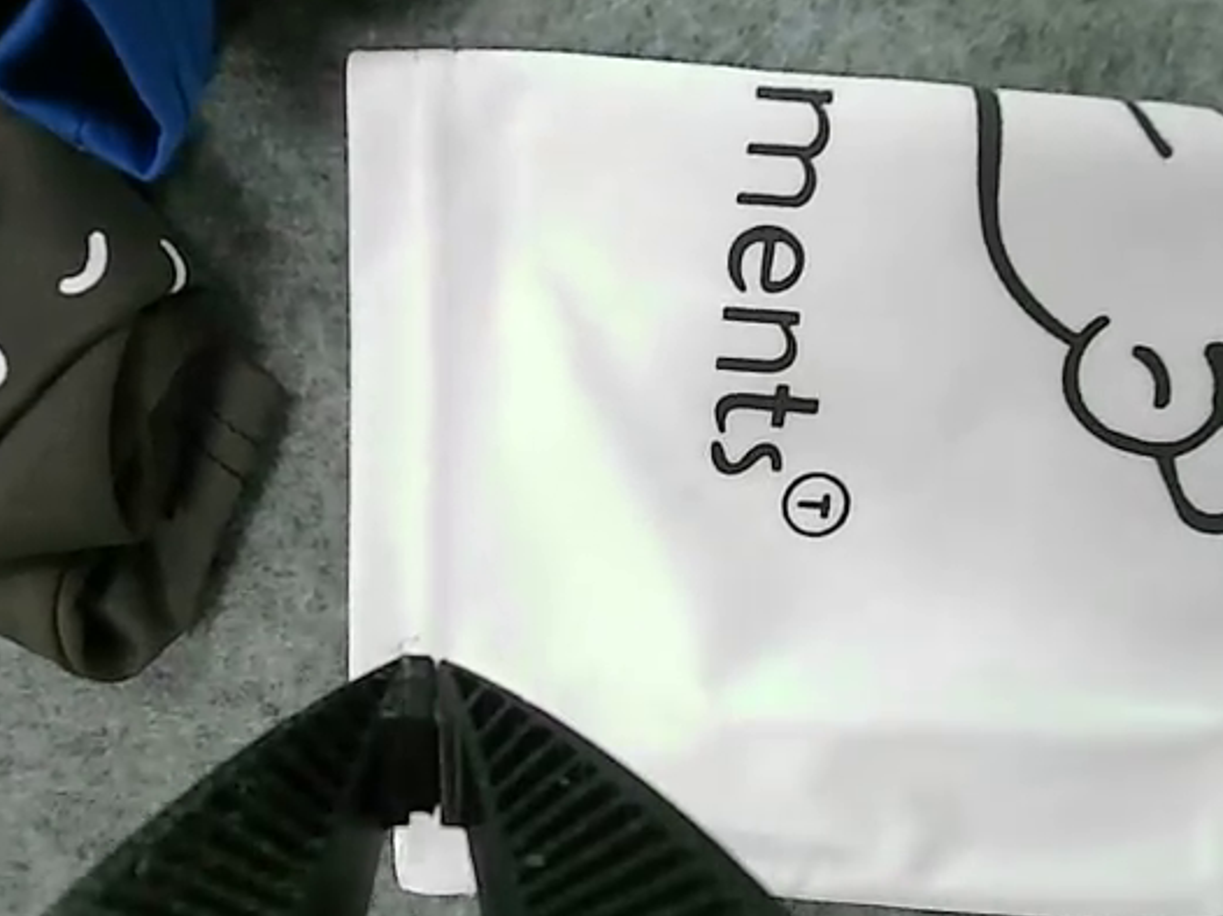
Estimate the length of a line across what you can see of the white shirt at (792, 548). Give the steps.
Physical size ≈ 14.3 cm
Endpoints: (792, 75), (792, 896)
Size in the image = 896 − 75 = 821 px
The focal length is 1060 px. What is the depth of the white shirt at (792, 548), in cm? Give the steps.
Depth = focal length × physical size / size in the image = 1060 × 14.3 / 821 = 18.5 cm
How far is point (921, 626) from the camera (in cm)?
18.5
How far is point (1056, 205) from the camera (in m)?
0.180
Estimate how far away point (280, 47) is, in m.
0.185
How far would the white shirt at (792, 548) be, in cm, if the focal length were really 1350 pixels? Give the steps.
Depth = focal length × physical size / size in the image = 1350 × 14.3 / 821 = 23.5 cm
